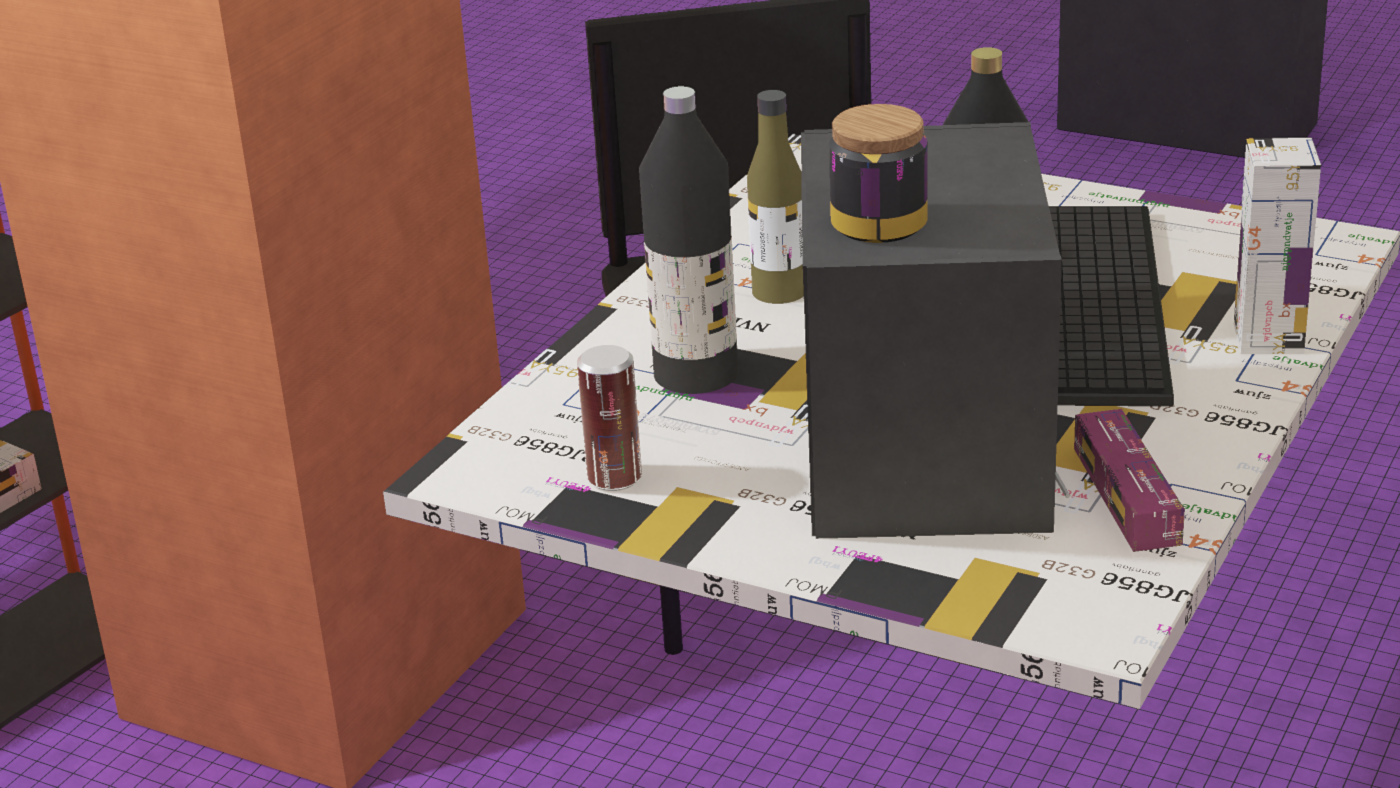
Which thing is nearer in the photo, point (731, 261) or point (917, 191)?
point (917, 191)

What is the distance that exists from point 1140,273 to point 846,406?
0.588m

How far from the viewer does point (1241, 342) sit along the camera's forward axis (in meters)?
2.370

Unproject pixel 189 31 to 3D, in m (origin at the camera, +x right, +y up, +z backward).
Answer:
(-0.590, 0.419, -2.687)

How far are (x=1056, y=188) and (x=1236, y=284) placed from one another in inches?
15.09

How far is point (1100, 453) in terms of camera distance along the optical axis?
215.0 cm

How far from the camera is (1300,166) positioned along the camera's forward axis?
7.443 ft

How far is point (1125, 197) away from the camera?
271.2 cm

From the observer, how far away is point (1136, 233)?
8.502 ft

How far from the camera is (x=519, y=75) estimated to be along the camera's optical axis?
5.482 metres

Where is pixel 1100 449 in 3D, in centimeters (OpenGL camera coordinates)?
(37.1, -5.1, -215.6)

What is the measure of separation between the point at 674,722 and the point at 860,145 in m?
1.514

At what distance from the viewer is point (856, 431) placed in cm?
206.6

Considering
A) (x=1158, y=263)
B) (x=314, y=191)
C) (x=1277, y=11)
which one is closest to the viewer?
(x=1158, y=263)

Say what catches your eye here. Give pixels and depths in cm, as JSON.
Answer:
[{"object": "bottle", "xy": [775, 207], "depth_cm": 246.8}, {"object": "box", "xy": [1129, 480], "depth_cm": 210.7}]

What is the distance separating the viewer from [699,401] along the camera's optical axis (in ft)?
7.716

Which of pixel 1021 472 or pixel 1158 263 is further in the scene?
pixel 1158 263

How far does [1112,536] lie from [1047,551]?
0.064 m
